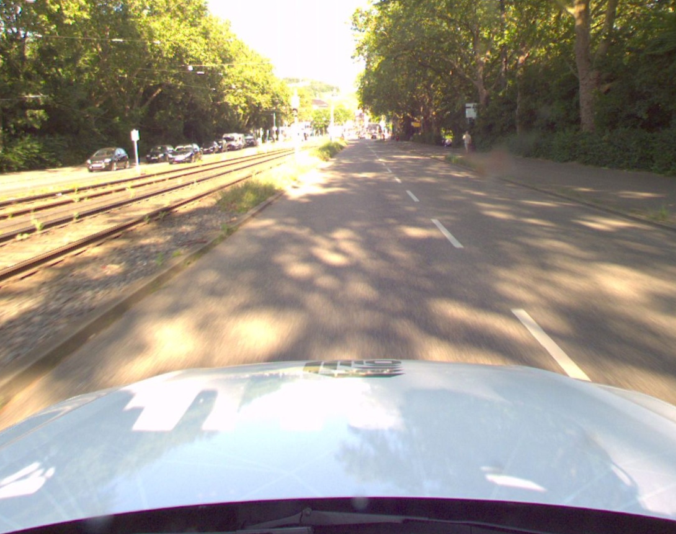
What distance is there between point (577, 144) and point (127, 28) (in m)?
35.0

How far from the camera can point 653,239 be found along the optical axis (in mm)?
9085

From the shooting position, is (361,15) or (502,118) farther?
(361,15)

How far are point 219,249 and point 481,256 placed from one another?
11.8ft

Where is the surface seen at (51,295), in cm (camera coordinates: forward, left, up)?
(608, 279, -24)

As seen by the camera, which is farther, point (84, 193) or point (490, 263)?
point (84, 193)

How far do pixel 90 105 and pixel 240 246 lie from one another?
46.5 m

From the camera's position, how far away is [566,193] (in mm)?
15009

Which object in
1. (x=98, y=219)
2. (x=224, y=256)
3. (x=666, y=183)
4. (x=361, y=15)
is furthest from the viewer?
(x=361, y=15)

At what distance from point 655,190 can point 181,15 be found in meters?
46.7

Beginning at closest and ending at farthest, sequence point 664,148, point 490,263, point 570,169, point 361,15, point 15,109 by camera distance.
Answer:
point 490,263, point 664,148, point 570,169, point 15,109, point 361,15

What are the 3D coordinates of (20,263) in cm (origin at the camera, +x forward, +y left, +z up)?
(813, 418, 8)

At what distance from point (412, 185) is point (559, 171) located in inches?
265

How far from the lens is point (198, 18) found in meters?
61.4

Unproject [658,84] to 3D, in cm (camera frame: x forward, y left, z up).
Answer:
(1983, -1108, 613)

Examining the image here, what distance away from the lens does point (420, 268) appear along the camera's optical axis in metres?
7.23

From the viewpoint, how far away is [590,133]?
2460cm

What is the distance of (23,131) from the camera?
4129cm

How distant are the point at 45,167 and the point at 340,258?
3891 centimetres

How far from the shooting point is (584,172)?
21863 mm

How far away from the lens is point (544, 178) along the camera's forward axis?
1941cm

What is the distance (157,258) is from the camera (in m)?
7.65

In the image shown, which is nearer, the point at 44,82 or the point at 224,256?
the point at 224,256
